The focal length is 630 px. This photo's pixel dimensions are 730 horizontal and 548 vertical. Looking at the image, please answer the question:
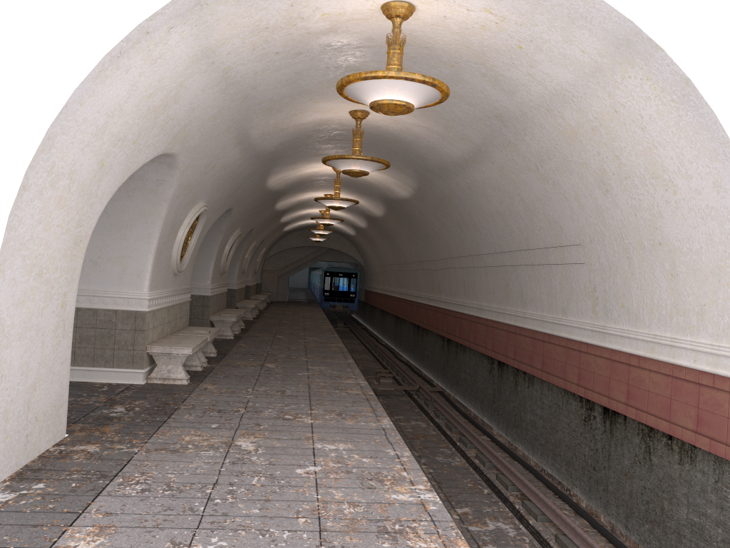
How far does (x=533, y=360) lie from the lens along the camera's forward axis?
955cm

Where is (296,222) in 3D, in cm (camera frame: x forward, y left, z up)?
(2772, 299, 223)

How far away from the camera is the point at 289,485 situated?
4.78m

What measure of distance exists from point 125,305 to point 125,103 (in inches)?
160

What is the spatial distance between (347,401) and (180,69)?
4.58 metres

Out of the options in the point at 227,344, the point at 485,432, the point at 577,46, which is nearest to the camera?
the point at 577,46

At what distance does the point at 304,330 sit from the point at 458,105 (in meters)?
11.2

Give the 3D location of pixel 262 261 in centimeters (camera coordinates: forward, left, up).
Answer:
(3220, 521, 64)

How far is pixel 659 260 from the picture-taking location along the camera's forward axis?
6173 mm

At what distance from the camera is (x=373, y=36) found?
20.7ft

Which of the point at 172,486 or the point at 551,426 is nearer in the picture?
the point at 172,486

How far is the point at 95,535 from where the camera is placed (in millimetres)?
3699

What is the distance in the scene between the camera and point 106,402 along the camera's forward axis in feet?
23.6

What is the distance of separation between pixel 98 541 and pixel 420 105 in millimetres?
4155

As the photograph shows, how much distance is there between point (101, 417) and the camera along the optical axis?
6.52m

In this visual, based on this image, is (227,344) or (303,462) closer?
(303,462)

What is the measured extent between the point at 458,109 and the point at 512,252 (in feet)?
10.2

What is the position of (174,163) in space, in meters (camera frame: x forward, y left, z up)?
(7.48, 2.26, 1.30)

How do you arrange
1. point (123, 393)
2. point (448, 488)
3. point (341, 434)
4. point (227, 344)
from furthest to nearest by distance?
point (227, 344)
point (448, 488)
point (123, 393)
point (341, 434)

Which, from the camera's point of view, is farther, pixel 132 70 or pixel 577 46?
pixel 577 46

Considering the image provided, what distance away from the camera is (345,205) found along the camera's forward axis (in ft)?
45.7

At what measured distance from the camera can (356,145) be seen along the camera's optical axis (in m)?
9.17

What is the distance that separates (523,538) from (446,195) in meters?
6.75
